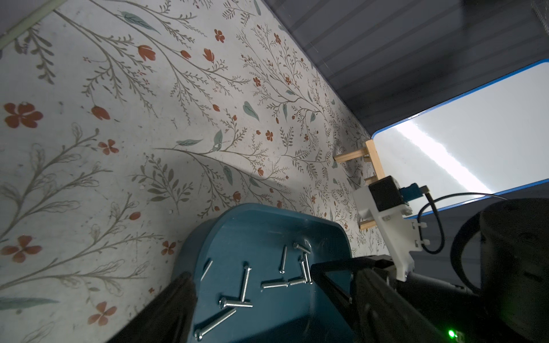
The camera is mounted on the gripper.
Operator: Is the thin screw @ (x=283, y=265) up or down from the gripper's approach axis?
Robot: Down.
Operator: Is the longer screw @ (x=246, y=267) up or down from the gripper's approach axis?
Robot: Down.
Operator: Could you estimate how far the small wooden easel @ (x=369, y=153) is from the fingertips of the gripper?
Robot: About 370mm.
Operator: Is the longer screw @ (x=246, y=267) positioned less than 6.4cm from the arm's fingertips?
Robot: No.
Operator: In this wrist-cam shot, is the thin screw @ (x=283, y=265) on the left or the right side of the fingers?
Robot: Right.
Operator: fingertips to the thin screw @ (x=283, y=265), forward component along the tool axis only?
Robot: About 115mm.
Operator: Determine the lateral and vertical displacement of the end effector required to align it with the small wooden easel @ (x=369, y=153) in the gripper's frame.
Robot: Right by 197mm, then down by 59mm.
